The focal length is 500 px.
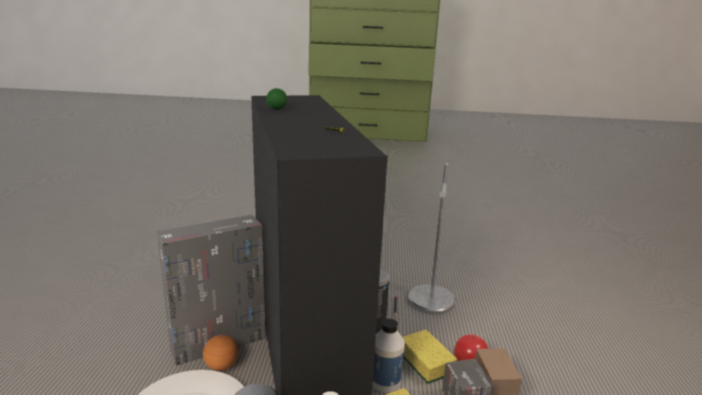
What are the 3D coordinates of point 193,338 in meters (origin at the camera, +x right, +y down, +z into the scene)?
(-0.322, 0.288, 1.010)

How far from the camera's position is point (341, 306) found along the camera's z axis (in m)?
0.81

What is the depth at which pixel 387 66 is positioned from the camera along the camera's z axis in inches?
100.42

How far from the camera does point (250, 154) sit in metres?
2.41

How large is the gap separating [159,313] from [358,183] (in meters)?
0.71

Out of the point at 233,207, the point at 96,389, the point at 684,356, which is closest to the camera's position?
the point at 96,389

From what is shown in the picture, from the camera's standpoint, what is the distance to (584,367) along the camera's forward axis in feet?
3.46

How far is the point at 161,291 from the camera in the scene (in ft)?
4.15

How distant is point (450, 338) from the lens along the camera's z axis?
1128 millimetres

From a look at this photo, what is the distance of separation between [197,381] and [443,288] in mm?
650

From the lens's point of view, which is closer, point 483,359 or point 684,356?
point 483,359

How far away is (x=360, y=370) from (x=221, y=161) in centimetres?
162.3

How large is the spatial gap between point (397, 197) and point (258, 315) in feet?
3.26

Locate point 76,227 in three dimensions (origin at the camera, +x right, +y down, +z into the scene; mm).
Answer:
(-882, 97, 1592)

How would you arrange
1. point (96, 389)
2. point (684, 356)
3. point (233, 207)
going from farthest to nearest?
point (233, 207) → point (684, 356) → point (96, 389)

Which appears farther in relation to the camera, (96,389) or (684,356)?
(684,356)

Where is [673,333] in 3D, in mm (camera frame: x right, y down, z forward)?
(767, 323, 1179)

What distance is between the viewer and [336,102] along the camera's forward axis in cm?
271.3

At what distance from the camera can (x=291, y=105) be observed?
41.83 inches

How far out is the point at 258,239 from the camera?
1010 millimetres

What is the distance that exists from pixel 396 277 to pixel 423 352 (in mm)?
366

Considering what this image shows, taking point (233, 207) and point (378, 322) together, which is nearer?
point (378, 322)

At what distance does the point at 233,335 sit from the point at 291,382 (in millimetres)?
268
